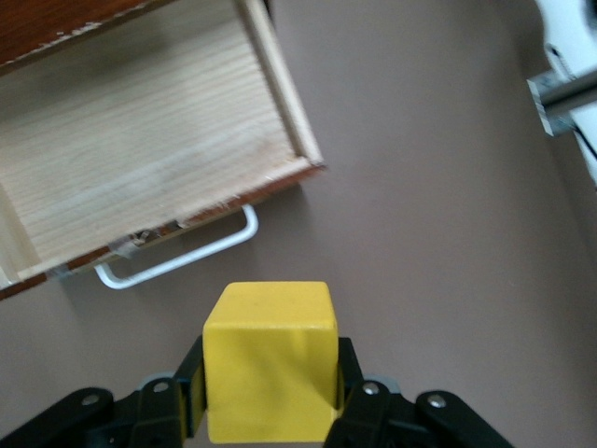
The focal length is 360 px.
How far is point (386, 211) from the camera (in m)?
0.507
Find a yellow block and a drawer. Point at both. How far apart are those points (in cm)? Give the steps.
Yellow block: pixel (270, 331), depth ≈ 13.9 cm
Drawer: pixel (162, 123), depth ≈ 37.4 cm
Difference across the image ≈ 19.8 cm
Depth difference = 37.4 − 13.9 = 23.5 cm
Straight-line distance = √(difference across the image² + depth difference²) = √(19.8² + 23.5²) = 30.7 cm
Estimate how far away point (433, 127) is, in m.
0.503
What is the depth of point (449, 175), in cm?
50.7
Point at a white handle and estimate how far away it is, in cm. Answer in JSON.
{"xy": [106, 275], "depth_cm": 35.9}
